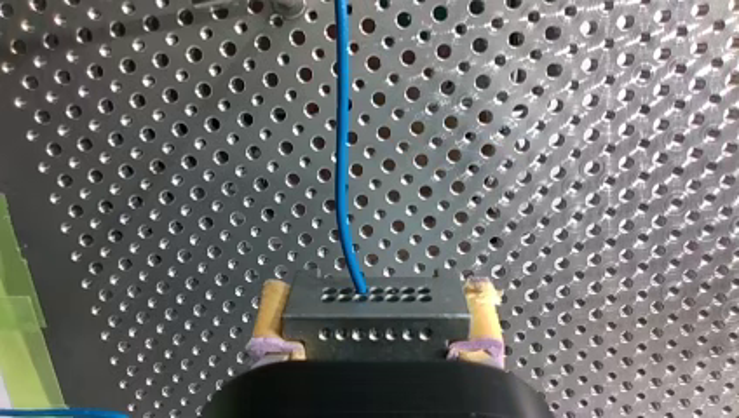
Say whether pixel [631, 331] is located less than 10 cm from the camera that shot this. Format: JSON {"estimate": false}
Say whether pixel [469, 244] is located less than 50 cm from the camera that shot this. Format: JSON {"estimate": true}
Say whether pixel [279, 195] is located less than 20 cm from the camera that shot this. Format: JSON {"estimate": false}
Say whether pixel [352, 182] is located less than 20 cm from the camera that shot this. Format: JSON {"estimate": false}
Say whether pixel [293, 232] is located less than 50 cm from the camera that shot this. Format: JSON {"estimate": true}
Say whether pixel [504, 68] is located less than 60 cm from the camera that shot this. Format: JSON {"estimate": true}
